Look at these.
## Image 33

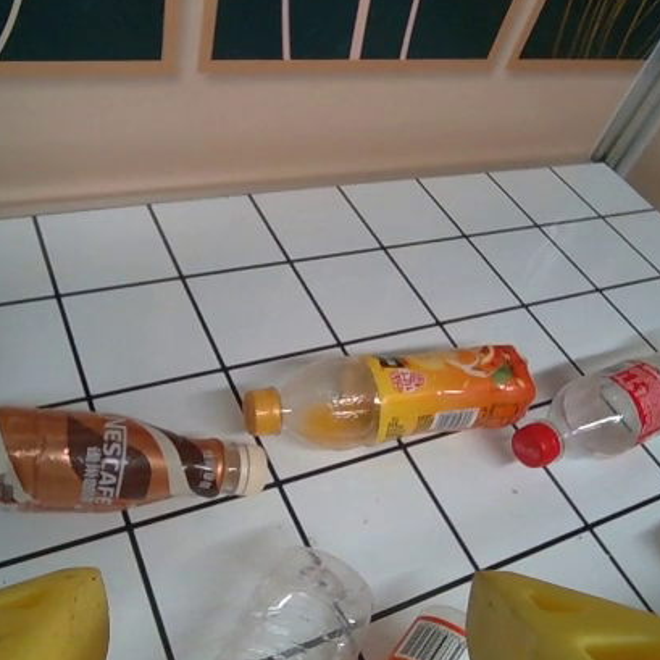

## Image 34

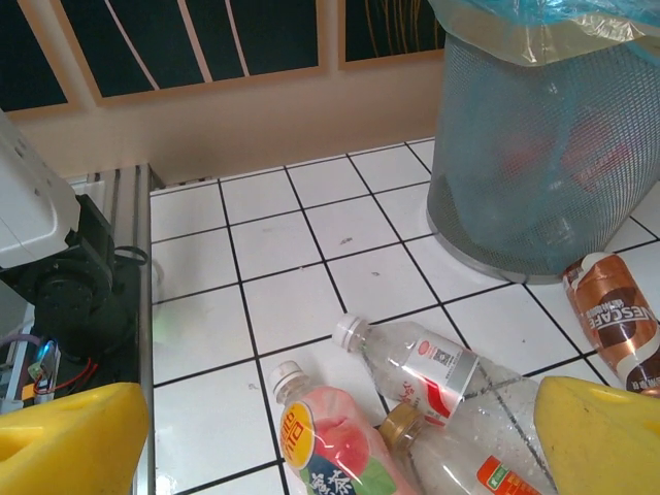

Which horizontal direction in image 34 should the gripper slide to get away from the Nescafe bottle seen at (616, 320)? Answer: left
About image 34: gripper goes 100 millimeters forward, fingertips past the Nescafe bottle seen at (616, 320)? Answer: no
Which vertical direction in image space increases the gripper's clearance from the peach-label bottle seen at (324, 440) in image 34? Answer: up
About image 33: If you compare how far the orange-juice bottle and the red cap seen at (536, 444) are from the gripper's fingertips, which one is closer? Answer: orange-juice bottle
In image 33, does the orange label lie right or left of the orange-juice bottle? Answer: right
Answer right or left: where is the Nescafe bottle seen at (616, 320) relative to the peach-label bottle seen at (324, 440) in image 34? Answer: right
